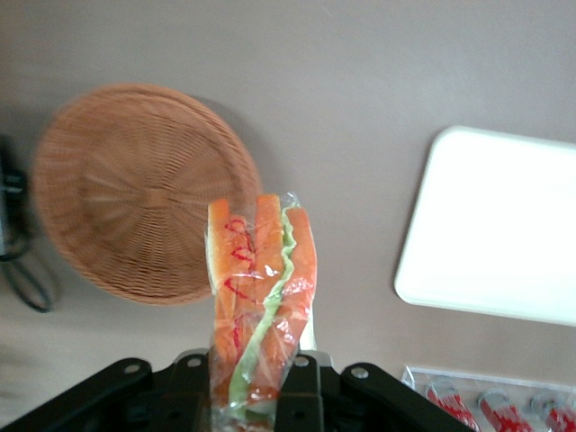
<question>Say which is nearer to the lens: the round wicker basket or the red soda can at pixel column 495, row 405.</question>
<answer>the round wicker basket</answer>
